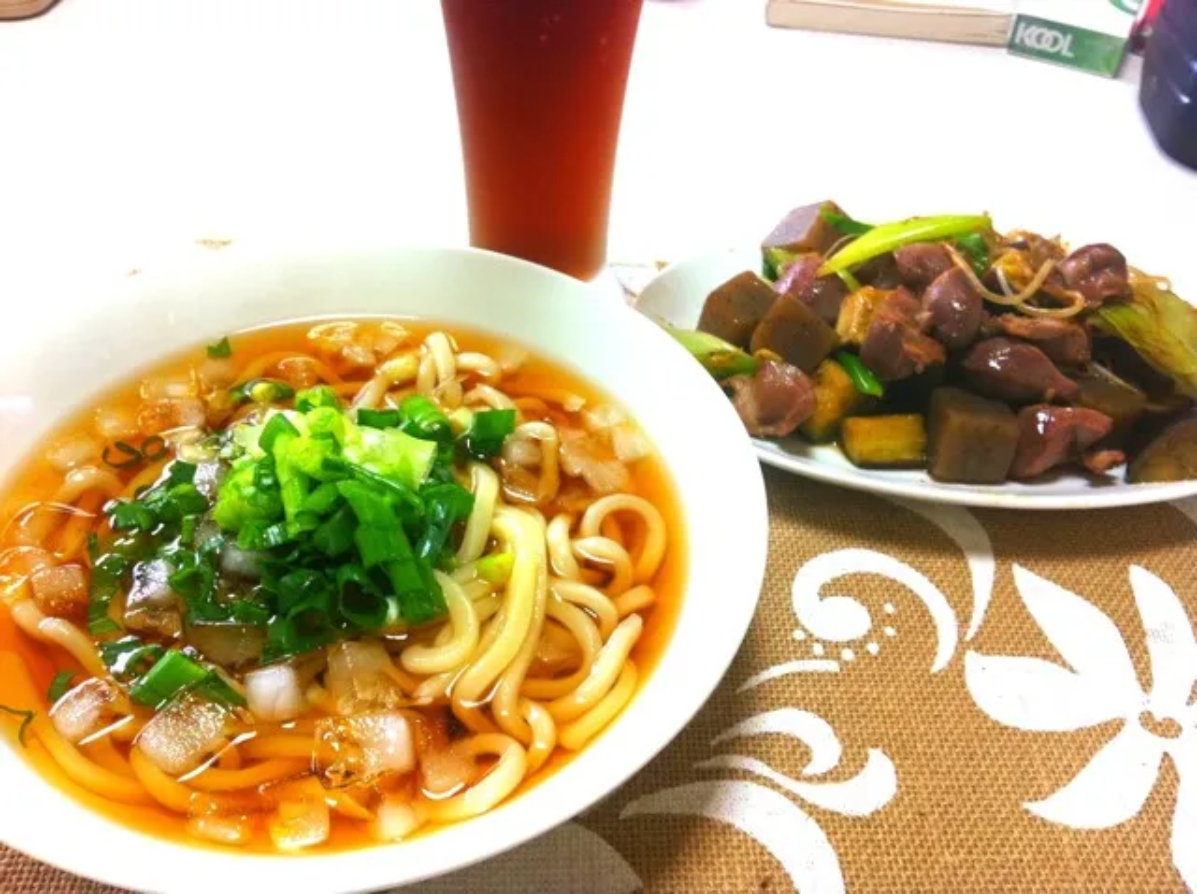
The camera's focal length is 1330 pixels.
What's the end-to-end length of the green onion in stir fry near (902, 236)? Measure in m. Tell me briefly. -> Looks like 0.05 meters.
